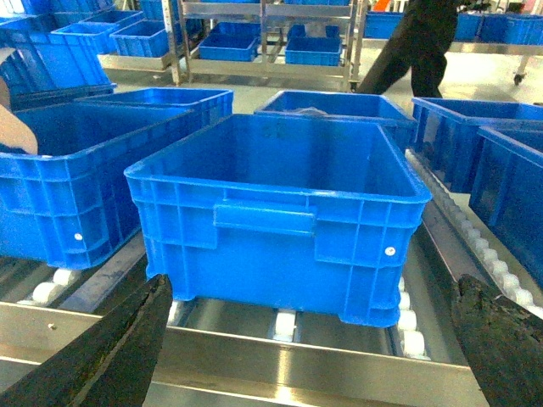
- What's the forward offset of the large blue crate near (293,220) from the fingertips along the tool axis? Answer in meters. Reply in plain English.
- 0.202 m in the pointing direction.
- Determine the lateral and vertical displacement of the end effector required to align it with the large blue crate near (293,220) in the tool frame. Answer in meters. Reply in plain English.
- It's 0.005 m to the right and 0.101 m down in the gripper's frame.
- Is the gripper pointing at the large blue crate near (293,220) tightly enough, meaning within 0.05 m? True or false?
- False
